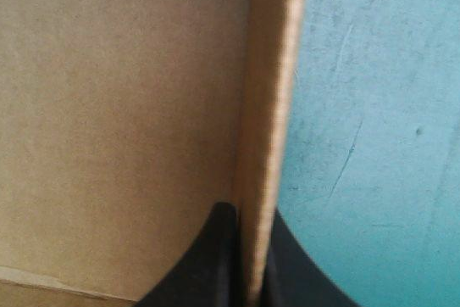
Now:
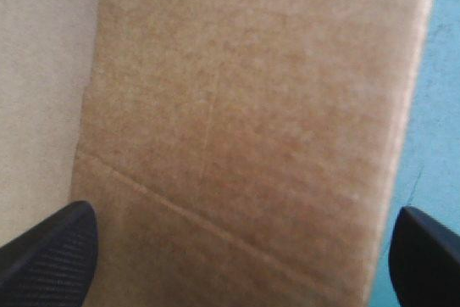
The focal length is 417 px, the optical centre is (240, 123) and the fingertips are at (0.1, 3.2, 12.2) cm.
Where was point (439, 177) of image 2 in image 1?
[376, 126]
